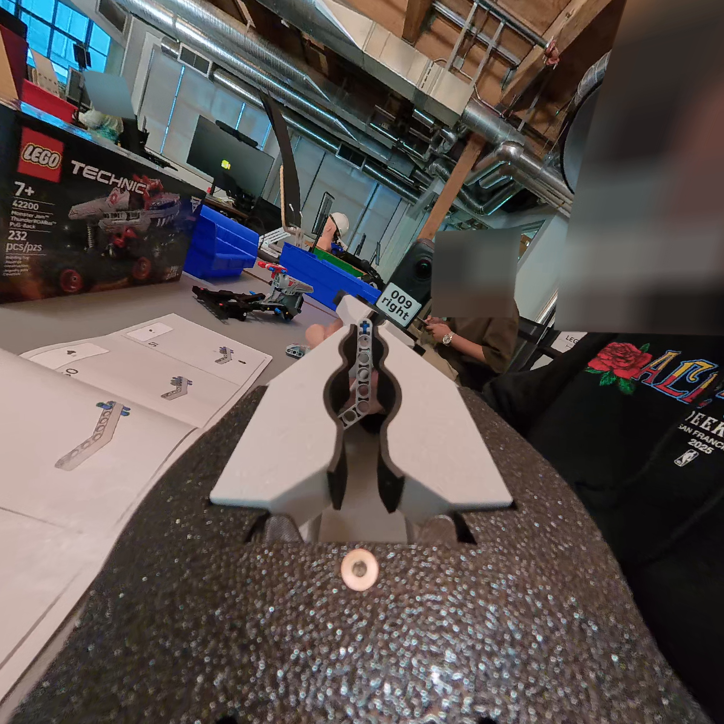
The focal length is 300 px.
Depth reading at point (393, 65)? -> 297 cm
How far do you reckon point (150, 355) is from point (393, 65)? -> 399 cm
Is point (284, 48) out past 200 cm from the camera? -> yes
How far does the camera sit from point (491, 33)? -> 304 cm
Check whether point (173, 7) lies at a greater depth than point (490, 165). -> yes
